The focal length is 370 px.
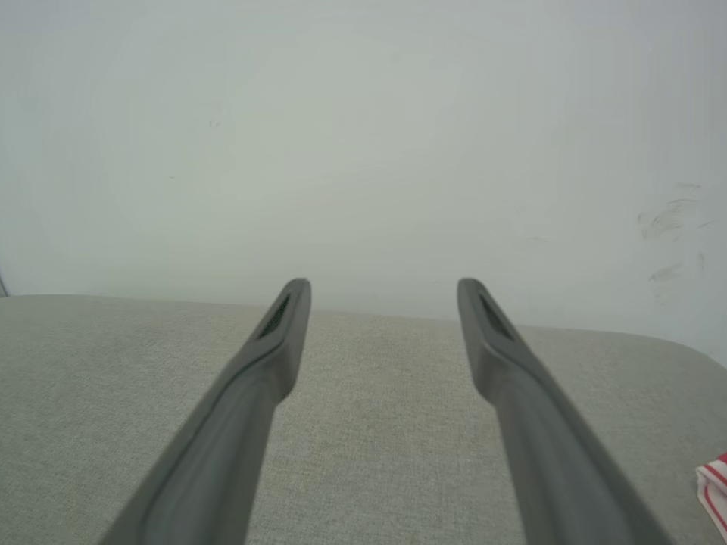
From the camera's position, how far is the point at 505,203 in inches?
23.26

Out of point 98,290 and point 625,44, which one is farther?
point 98,290

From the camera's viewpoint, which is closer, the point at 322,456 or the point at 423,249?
the point at 322,456

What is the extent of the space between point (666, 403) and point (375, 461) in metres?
0.287

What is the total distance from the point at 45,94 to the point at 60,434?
68.8 cm

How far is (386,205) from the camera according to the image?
63.2 centimetres

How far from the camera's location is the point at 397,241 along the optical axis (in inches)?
25.67

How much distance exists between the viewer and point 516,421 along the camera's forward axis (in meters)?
0.072

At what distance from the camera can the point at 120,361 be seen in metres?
0.414

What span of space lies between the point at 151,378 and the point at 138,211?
485 millimetres

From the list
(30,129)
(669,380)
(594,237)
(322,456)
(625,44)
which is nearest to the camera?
(322,456)

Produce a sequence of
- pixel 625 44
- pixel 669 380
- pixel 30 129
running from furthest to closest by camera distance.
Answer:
pixel 30 129 → pixel 625 44 → pixel 669 380

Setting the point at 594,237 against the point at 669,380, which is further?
the point at 594,237

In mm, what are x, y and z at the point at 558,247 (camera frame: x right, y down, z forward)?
(321, -42, 599)

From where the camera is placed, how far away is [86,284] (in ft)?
2.807

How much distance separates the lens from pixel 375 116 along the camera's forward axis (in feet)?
1.911

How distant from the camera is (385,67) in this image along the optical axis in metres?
0.554

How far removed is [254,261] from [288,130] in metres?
0.255

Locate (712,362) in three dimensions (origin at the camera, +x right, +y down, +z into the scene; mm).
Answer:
(431, 112, 429)

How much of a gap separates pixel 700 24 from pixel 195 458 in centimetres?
71.0

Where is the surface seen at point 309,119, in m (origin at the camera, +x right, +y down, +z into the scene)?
(-0.088, -0.249, 0.606)

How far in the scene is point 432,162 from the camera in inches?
23.25

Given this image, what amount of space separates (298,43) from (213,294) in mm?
493
